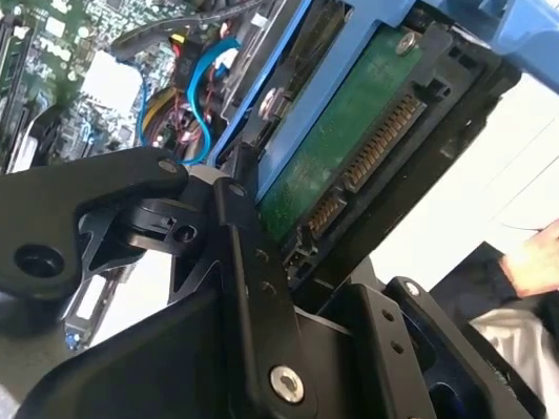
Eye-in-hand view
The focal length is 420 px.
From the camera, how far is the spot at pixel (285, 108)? 152 millimeters from the camera.
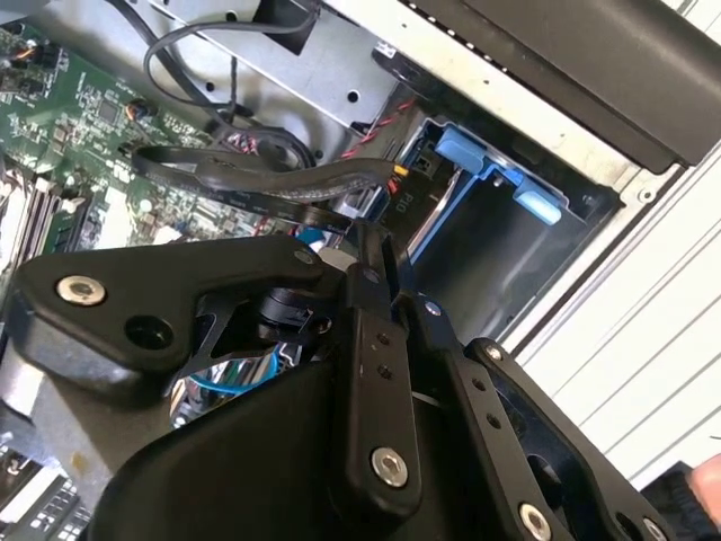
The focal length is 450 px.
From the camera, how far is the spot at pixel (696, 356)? 340 millimeters from the camera.
